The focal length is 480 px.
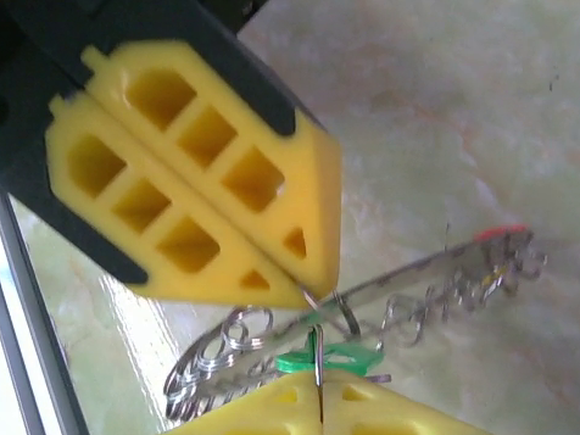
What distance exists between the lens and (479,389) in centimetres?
23.4

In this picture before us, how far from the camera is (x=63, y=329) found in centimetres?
28.5

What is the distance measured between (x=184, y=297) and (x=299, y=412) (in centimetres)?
3.7

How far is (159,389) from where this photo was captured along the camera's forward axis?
0.264 metres

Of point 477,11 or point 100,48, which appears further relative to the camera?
point 477,11

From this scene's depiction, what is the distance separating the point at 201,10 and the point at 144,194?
37mm

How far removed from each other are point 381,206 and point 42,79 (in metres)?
0.209

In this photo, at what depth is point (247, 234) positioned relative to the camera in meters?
0.094

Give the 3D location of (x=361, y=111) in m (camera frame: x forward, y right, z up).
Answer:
(0.296, 0.045, 0.067)

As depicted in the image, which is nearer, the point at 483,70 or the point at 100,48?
the point at 100,48

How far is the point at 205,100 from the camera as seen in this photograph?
0.088m

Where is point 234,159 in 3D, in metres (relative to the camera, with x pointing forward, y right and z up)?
(0.090, -0.010, 0.011)

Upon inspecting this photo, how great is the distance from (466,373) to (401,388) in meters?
0.033

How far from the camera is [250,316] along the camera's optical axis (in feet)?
0.883

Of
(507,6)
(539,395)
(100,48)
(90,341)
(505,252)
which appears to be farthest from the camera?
(507,6)

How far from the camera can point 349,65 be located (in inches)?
12.15

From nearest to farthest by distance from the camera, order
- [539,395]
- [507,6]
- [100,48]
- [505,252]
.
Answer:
[100,48] → [539,395] → [505,252] → [507,6]

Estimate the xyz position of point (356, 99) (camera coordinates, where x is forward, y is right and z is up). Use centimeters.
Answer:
(30.0, 4.2, 7.5)

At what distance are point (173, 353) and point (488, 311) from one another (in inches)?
6.78

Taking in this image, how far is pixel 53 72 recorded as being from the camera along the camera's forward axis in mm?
91

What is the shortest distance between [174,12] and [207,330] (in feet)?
0.694

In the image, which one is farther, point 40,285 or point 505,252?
point 40,285

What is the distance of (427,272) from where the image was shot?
25.7 centimetres
